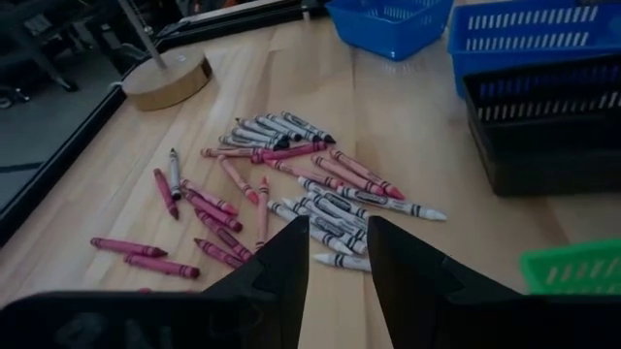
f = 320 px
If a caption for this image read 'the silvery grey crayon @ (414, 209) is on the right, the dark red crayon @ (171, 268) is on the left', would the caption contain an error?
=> No
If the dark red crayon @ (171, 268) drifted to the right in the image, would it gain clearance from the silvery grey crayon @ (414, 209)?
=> No
